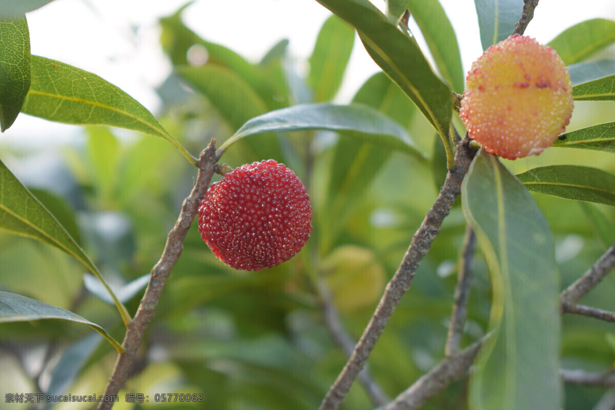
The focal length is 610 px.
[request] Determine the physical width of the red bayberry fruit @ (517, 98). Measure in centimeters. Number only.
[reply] 2.2
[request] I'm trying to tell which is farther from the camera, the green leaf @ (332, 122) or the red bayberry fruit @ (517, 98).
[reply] green leaf
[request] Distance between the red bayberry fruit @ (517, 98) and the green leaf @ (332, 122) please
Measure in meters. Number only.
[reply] 0.053
